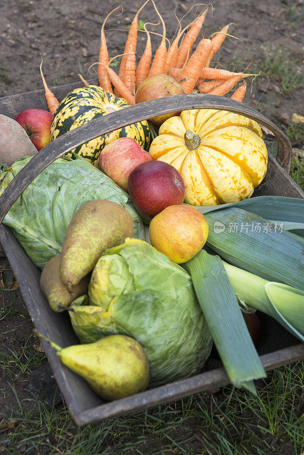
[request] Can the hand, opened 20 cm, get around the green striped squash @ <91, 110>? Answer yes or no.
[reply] Yes
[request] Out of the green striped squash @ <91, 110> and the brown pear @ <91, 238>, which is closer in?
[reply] The brown pear
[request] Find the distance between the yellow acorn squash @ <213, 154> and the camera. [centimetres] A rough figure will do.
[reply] Around 71 cm
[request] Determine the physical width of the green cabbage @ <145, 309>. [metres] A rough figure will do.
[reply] Around 0.16 m
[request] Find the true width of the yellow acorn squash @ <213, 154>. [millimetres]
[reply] Around 162 mm
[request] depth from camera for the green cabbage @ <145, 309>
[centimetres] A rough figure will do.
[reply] Around 56 cm
